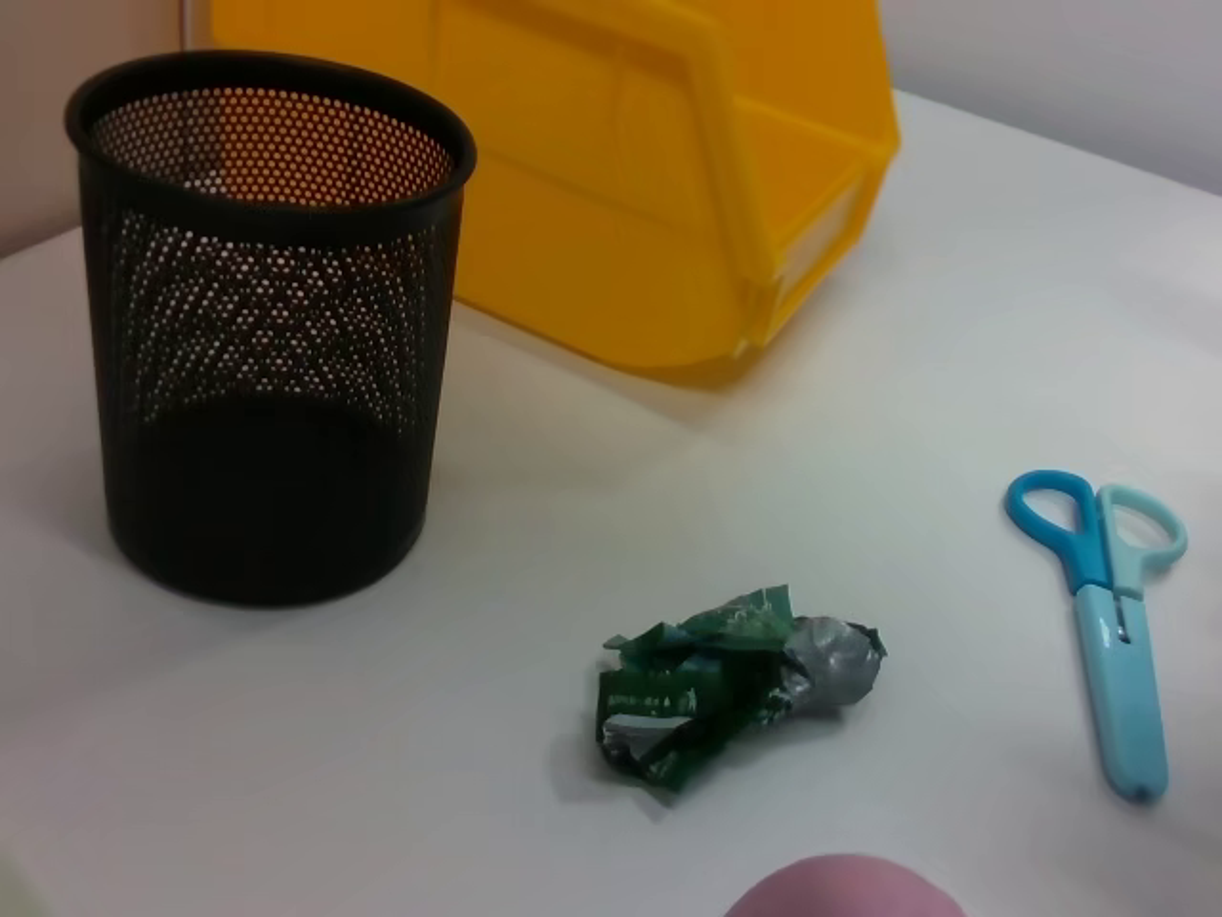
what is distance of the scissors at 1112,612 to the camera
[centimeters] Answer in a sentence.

From the lens, the scissors at 1112,612 is about 32.3 cm away.

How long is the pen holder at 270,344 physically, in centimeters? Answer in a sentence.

End to end, the pen holder at 270,344 spans about 13.0 cm.

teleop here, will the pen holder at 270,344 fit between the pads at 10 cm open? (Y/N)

Y

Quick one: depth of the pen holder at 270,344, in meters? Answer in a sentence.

In camera coordinates, the pen holder at 270,344 has a depth of 0.238 m.

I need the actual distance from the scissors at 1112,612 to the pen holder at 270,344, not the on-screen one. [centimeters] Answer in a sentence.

Taking depth into account, the scissors at 1112,612 and the pen holder at 270,344 are 23.4 cm apart.

